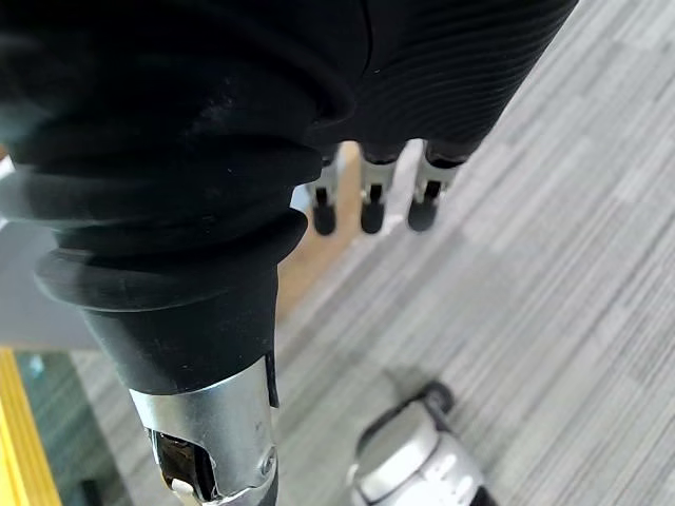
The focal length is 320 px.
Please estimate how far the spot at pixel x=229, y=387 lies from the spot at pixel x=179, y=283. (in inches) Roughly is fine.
Roughly 1 inch in a straight line.

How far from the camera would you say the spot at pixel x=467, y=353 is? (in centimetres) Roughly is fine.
Looks like 54 centimetres.

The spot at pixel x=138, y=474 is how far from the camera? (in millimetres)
The depth is 629 millimetres.

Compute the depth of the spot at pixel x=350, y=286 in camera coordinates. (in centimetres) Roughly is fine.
Around 64 centimetres.

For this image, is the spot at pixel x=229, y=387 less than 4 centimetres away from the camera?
No

